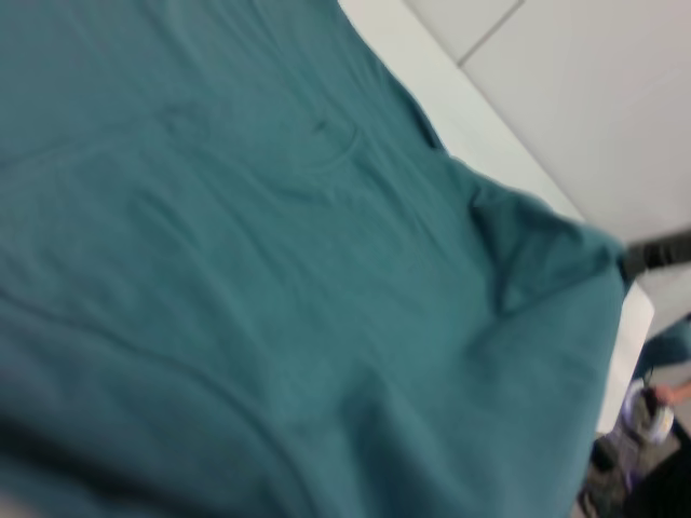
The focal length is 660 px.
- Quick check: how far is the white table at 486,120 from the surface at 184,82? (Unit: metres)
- 0.513 metres
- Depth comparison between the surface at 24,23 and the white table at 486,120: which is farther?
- the white table at 486,120
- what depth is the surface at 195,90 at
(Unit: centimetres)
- 39.0 centimetres
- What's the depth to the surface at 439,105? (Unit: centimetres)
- 71.7 centimetres
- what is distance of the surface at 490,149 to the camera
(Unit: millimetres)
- 744 millimetres
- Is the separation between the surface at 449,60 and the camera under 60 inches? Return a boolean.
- true
